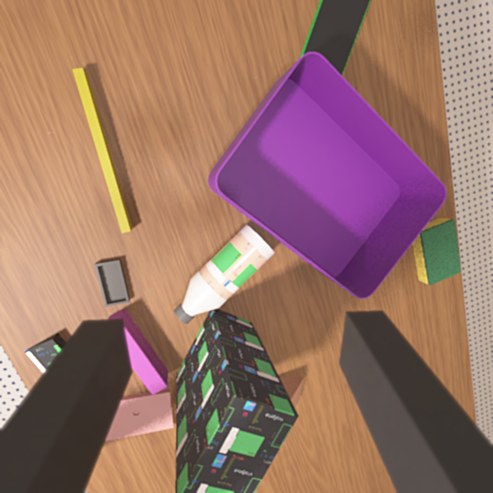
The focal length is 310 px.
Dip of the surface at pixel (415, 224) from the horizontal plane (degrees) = 90
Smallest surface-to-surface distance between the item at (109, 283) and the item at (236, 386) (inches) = 5
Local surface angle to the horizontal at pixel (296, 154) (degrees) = 0
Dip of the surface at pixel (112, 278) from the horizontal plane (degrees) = 0
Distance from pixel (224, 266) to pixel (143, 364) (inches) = 8
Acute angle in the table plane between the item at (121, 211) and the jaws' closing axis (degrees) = 80
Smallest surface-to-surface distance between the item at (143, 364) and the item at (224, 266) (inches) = 3
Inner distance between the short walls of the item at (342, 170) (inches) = 11
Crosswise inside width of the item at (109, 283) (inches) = 1
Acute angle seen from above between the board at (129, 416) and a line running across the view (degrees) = 2
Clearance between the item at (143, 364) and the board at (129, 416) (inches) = 1
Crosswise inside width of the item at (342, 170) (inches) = 8
